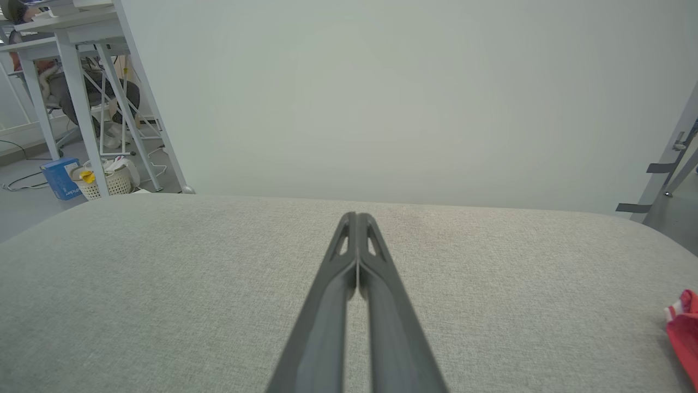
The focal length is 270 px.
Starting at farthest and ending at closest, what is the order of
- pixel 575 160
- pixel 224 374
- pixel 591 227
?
pixel 575 160, pixel 591 227, pixel 224 374

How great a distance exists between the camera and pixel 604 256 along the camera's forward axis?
29.8 cm

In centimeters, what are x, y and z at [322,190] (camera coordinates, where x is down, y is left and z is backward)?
(-1.2, 6.3, -67.9)

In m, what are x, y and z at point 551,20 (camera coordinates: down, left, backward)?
(-0.277, -0.325, -0.408)

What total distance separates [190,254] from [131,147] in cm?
213.8

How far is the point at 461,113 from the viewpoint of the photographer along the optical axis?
50.8 centimetres

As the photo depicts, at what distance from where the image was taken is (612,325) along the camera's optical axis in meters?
0.220

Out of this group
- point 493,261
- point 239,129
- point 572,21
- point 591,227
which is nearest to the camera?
point 493,261

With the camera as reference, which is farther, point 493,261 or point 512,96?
point 512,96

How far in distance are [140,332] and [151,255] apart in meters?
0.121

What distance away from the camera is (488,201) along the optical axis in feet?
1.901

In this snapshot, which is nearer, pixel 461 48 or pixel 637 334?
pixel 637 334

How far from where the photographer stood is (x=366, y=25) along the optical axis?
477 millimetres

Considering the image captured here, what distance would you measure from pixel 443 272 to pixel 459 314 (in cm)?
5.1

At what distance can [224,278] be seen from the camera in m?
0.289

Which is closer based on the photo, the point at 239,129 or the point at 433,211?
the point at 433,211

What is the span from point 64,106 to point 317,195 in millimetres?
2271

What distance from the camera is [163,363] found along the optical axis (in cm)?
21.3

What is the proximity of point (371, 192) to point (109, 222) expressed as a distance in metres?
0.496

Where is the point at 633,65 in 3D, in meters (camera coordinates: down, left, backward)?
(-0.210, -0.465, -0.406)

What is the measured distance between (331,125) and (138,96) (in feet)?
7.502

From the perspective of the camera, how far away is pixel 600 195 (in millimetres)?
515

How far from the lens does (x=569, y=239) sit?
32.8cm
